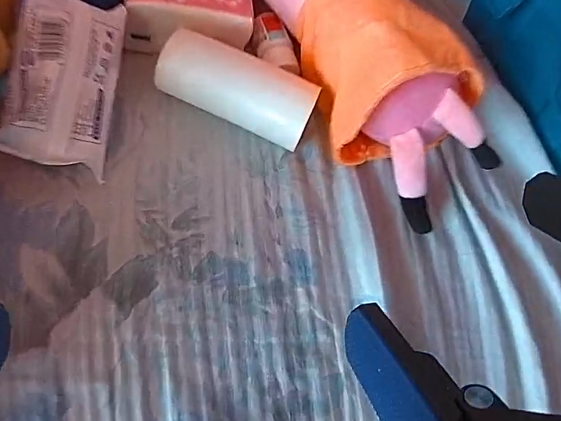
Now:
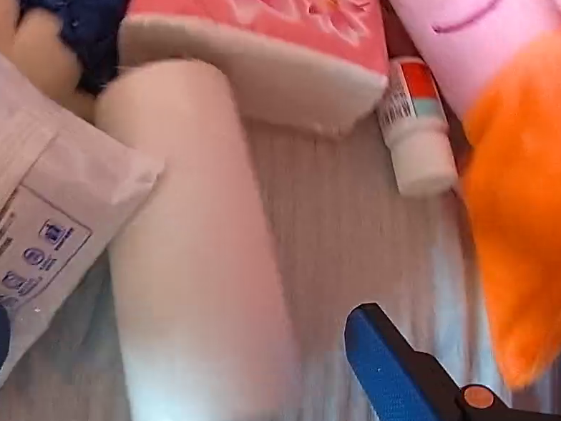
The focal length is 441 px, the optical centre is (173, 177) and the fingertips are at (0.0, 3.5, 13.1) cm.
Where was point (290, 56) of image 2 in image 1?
[204, 14]
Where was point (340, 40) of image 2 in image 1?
[227, 5]
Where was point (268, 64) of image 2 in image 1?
[194, 19]
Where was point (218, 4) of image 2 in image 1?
out of view
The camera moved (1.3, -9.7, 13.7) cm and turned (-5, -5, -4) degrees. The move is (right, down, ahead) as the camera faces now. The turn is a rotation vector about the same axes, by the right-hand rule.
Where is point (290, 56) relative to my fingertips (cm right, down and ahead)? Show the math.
In image 1: (204, 14)
Lens distortion: too large to triangulate
Depth by eye ≈ 13.1 cm
Right of the camera ≈ 3.7 cm
Down from the camera ≈ -3.8 cm
From the fingertips = (right, down, depth) - fingertips = (3.7, -3.8, 13.1) - (0.0, 3.5, 13.1) = (3.7, -7.3, 0.0) cm
If I closed now, would that point be between the fingertips? no
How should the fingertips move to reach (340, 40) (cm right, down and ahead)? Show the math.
In image 1: (227, 5)
Lens distortion: too large to triangulate
Depth by eye ≈ 13.3 cm
Right of the camera ≈ 5.5 cm
Down from the camera ≈ -4.5 cm
From the fingertips = (right, down, depth) - fingertips = (5.5, -4.5, 13.3) - (0.0, 3.5, 13.1) = (5.5, -8.0, 0.2) cm
If I closed now, would that point be between the fingertips? no
